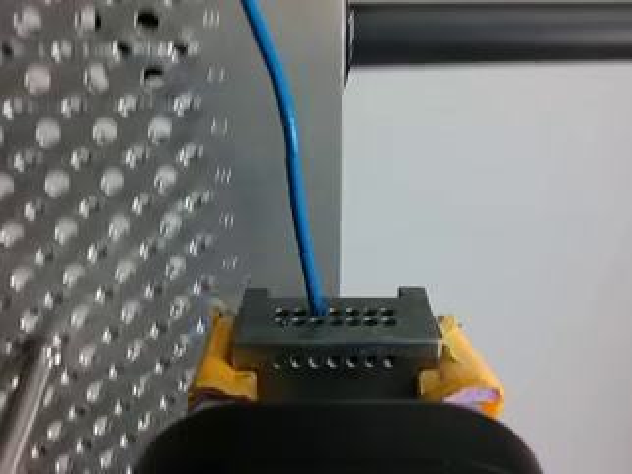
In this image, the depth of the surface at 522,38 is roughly 26.9 centimetres.
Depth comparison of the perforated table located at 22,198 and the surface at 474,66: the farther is the surface at 474,66.
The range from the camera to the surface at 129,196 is 23.8 centimetres.
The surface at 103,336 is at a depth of 26.0 centimetres.
